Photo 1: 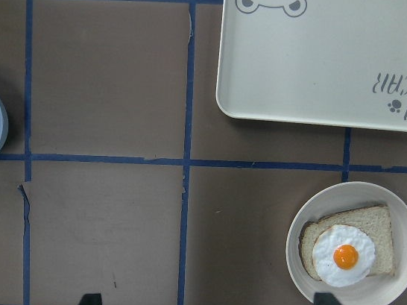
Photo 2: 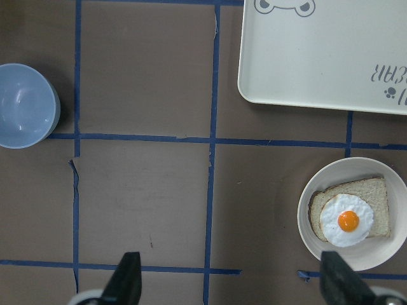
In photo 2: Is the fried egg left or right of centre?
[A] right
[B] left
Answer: [A]
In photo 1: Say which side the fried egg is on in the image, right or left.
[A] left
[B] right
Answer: [B]
